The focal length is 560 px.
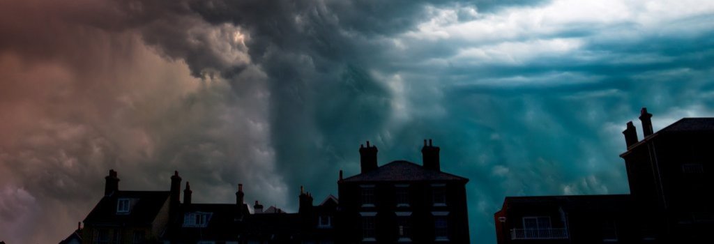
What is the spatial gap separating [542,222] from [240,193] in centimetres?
3739

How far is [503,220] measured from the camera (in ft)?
190

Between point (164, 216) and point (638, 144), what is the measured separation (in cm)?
5639

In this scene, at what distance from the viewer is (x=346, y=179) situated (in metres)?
61.9

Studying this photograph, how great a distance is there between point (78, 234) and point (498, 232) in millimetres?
52175

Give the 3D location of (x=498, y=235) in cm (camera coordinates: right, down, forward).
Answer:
(1735, 1392, 6856)

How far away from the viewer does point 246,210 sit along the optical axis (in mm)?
74750

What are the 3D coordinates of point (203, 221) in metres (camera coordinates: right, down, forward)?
(-19.17, 12.39, 69.56)

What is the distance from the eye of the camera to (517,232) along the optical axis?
5925 centimetres

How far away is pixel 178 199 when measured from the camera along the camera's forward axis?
239ft

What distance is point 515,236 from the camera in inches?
2317

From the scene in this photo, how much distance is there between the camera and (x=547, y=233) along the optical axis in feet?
193

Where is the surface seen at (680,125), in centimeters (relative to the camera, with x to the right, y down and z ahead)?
(3390, 33, 5853)

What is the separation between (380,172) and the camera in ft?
206

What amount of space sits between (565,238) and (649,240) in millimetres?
8262

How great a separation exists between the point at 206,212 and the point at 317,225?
1435cm

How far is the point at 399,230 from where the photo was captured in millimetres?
59906
